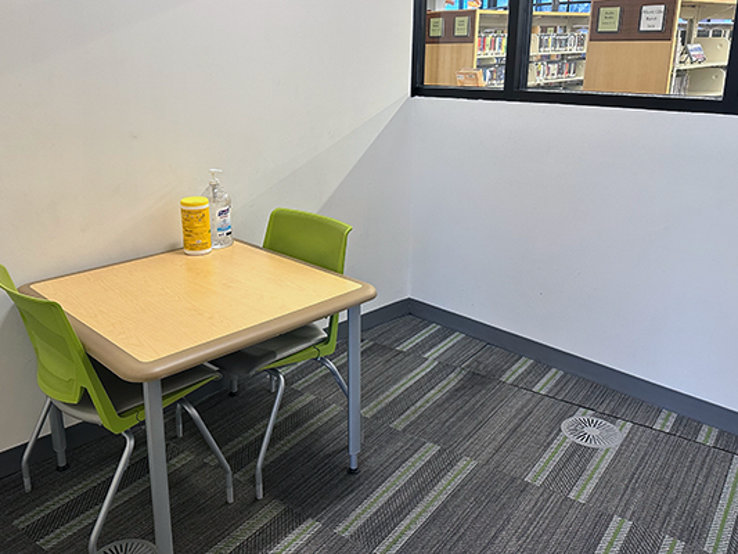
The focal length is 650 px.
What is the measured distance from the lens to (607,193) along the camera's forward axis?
2752mm

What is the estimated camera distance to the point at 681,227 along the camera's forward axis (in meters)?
2.56

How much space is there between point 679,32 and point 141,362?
229 cm

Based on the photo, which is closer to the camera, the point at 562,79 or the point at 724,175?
the point at 724,175

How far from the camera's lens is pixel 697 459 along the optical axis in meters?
2.43

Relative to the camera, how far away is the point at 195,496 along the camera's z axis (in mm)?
2230

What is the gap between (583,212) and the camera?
112 inches

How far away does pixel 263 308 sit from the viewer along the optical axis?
1.95 m

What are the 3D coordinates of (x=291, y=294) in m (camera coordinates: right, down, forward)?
(-0.24, 0.05, 2.06)

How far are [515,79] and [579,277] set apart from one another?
3.12 ft

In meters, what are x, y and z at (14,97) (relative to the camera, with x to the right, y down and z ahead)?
(-1.12, -0.57, 2.07)

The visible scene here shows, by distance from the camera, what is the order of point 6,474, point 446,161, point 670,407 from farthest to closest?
point 446,161 > point 670,407 > point 6,474

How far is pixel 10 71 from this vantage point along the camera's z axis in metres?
2.05

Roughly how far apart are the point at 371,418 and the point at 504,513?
28.3 inches

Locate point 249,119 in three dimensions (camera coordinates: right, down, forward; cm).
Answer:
(-49, -65, 271)

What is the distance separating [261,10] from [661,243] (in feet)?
6.14

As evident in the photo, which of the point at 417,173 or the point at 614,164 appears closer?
the point at 614,164

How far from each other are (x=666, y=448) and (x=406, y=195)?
1.77 meters

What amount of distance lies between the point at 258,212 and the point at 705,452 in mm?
2038

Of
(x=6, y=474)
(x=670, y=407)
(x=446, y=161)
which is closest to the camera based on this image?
(x=6, y=474)

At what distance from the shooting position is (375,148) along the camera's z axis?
10.8 ft

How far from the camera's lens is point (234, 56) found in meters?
2.60

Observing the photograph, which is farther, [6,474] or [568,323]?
[568,323]
